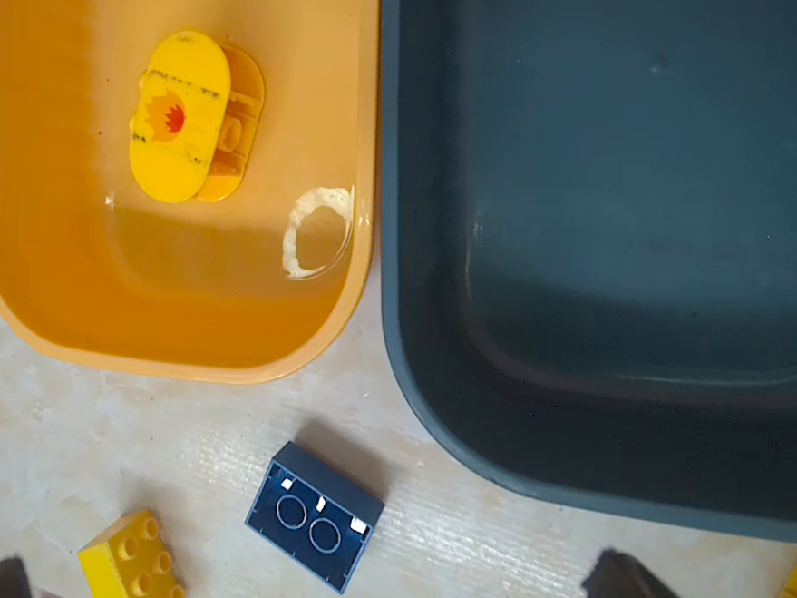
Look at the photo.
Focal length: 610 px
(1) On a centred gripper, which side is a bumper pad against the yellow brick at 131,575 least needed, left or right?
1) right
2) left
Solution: 1
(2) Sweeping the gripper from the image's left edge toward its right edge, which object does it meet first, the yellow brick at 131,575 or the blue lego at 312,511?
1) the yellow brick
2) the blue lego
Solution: 1
